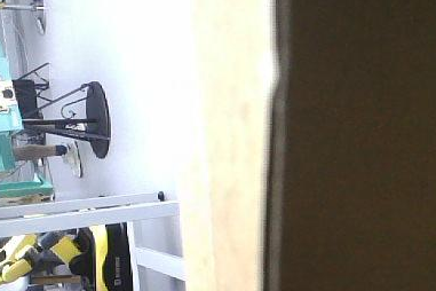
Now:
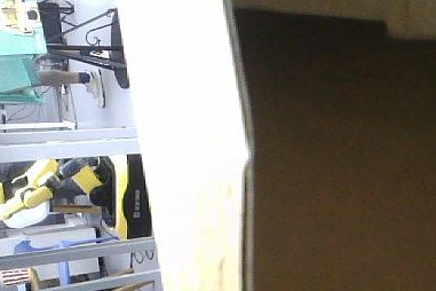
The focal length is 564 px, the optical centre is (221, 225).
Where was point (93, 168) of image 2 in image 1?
[72, 238]
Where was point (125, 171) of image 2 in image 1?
[104, 239]
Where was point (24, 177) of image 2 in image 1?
[2, 251]
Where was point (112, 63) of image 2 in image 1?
[88, 135]
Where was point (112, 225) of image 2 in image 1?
out of view
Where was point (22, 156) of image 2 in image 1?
out of view
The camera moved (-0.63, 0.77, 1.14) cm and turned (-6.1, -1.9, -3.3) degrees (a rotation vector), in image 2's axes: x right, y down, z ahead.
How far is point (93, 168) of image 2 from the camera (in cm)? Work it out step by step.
In image 1: (72, 238)
Lens distortion: small
With the camera's turn undone = (72, 238) rotated by (6.1, 1.9, 3.3) degrees = (93, 170)
Parallax in y = 170 - 168 = 2 px, too small to triangulate
Estimated depth ≈ 245.3 cm
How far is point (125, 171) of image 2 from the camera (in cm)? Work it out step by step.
In image 1: (104, 239)
Lens distortion: small
With the camera's turn undone = (104, 239) rotated by (6.1, 1.9, 3.3) degrees = (124, 173)
Parallax in y = 173 - 171 = 2 px, too small to triangulate
Estimated depth ≈ 230.6 cm
